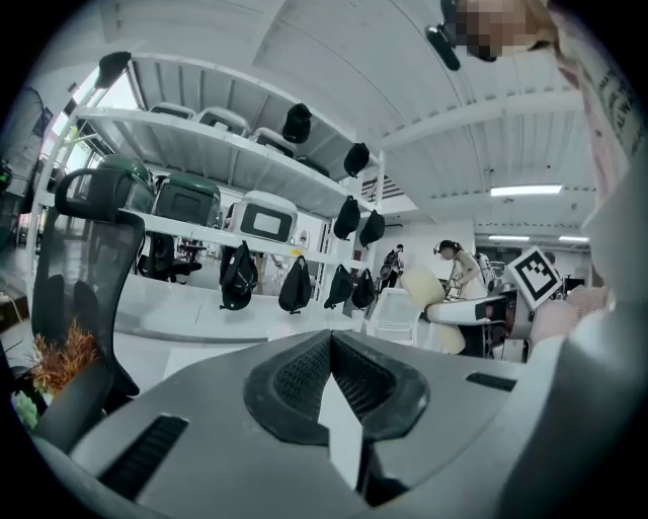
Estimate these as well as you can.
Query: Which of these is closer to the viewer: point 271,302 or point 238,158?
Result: point 238,158
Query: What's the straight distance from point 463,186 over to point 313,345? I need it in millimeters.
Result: 3677 millimetres
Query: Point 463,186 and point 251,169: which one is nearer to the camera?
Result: point 251,169
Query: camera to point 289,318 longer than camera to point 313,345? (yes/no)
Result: yes
